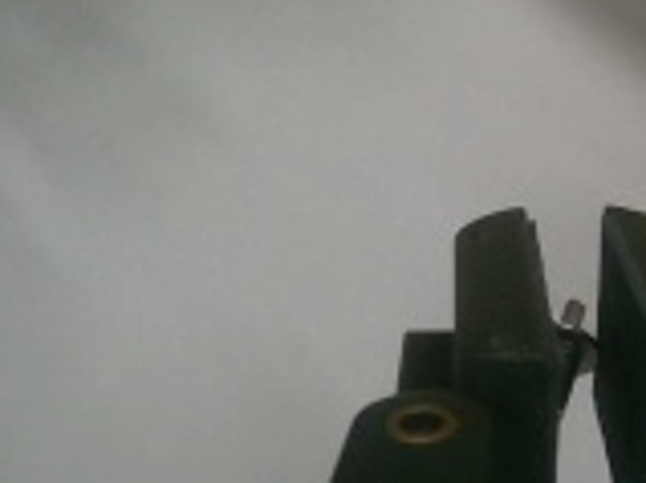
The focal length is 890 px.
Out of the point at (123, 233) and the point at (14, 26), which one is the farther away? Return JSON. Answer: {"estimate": "point at (14, 26)"}
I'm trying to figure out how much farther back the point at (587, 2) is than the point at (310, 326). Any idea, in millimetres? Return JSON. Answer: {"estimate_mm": 34}
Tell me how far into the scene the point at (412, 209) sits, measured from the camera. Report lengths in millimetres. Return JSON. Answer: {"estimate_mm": 231}
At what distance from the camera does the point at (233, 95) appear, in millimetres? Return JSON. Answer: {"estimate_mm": 262}
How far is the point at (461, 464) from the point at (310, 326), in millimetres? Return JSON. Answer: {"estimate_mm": 153}
